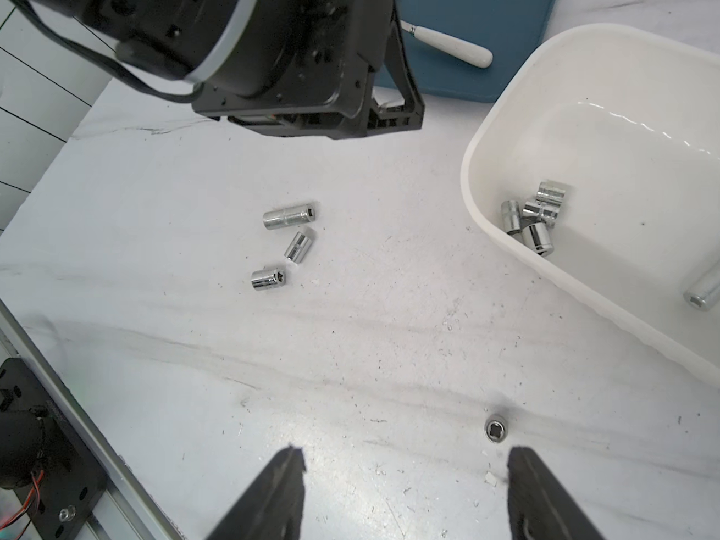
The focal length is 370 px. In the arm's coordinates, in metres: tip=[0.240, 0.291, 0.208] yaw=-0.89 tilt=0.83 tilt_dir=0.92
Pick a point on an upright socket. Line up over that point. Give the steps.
Upright socket: pixel (495, 429)
Where the gripper would land: (474, 421)
Error right in the image ≈ 0.016 m
Error up in the image ≈ -0.003 m
Image right, in the arm's axes = (cos(yaw), sin(yaw)) = (cos(-0.89), sin(-0.89)) = (0.629, -0.777)
Image up, in the arm's axes = (-sin(yaw), cos(yaw)) = (0.777, 0.629)
Move = error right · image right + error up · image up = 0.016 · (0.629, -0.777) + (-0.003) · (0.777, 0.629) = (0.008, -0.014) m
Goal = tip + move = (0.240, 0.291) + (0.008, -0.014) = (0.248, 0.277) m
Length of the move = √(0.008² + (-0.014)²) = 0.016 m
Lined up already (within 0.02 m)? 0.016 < 0.02, so yes
